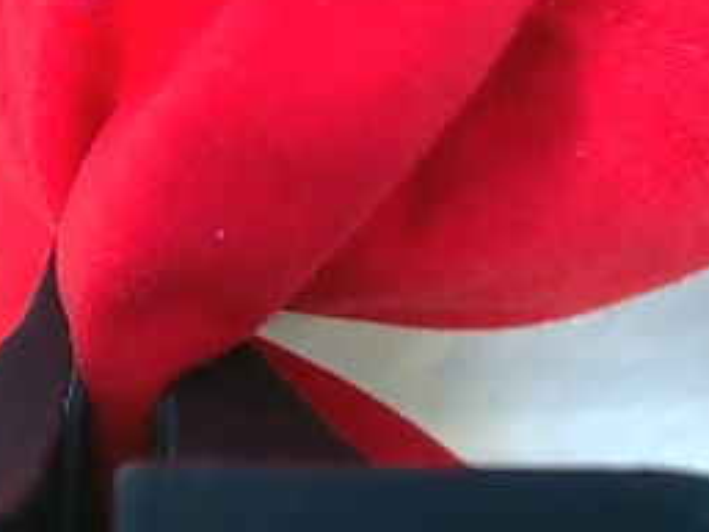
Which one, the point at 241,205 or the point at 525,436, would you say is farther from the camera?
the point at 525,436

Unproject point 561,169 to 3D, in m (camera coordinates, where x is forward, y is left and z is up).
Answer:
(0.119, -0.022, 0.010)

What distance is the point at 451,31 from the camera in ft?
0.31

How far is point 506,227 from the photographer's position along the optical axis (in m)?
0.12

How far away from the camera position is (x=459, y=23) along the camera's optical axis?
0.09m

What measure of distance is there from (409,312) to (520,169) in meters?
0.02

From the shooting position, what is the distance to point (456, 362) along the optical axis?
0.31m

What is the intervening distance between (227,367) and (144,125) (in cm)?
2.3

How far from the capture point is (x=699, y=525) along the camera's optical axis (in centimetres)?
3.6

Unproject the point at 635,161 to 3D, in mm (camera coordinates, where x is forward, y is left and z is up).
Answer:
(119, -29, 11)

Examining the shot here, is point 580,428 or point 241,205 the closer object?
point 241,205

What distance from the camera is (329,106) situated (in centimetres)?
9.2

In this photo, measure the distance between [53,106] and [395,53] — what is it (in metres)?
0.03

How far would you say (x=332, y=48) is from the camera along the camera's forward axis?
91 mm

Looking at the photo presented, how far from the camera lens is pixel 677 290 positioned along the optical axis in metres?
0.31

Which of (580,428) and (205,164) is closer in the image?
(205,164)

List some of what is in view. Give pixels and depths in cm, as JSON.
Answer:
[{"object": "red t-shirt", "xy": [315, 9], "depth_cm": 9.1}]
